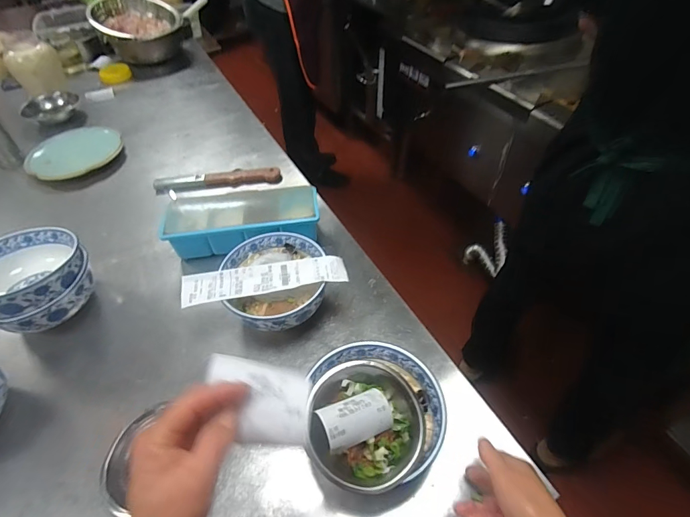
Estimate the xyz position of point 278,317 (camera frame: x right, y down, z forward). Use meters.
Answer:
(-0.096, 0.084, 0.563)

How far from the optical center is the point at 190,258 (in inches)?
28.69

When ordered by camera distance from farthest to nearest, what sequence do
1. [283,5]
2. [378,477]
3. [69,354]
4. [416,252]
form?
[416,252], [283,5], [69,354], [378,477]

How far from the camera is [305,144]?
6.034 ft

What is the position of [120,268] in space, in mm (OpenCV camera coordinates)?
(-414, 19, 723)

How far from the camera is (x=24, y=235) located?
2.130 feet

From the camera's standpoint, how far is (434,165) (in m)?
1.623

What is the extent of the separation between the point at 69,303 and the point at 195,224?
237mm

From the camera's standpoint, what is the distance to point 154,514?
238 millimetres

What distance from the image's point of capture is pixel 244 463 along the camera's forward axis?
49.7 cm

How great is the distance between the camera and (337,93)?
2.148m

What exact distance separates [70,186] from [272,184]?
47.2 centimetres

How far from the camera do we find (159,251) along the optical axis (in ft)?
2.451

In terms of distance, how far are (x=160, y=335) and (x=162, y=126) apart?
2.168 ft

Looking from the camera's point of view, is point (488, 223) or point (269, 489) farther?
point (488, 223)

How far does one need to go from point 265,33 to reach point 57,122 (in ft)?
2.706

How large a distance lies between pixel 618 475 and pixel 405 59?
4.856 feet

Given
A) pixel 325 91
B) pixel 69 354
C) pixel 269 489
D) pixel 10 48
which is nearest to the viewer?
pixel 269 489

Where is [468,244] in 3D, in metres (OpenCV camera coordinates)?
(0.505, -0.059, 1.599)

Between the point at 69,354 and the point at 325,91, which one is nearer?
the point at 69,354

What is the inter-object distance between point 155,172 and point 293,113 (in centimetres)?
94.1

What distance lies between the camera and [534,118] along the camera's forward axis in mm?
1057

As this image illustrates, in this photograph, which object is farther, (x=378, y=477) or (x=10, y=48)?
(x=10, y=48)
